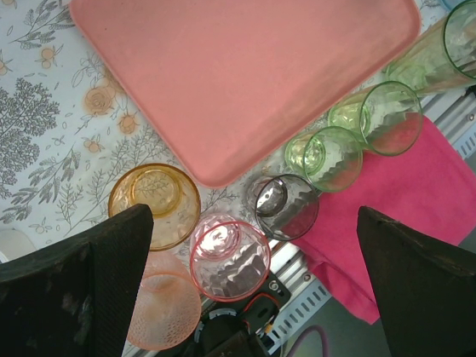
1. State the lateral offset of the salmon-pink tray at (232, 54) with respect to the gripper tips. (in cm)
left 2.7 cm
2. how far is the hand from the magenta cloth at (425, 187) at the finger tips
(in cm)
about 38.2 cm
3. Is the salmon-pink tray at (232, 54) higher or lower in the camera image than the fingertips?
higher
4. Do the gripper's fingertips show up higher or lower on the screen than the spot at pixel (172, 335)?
higher
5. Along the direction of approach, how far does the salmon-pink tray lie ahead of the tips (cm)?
about 28.0 cm
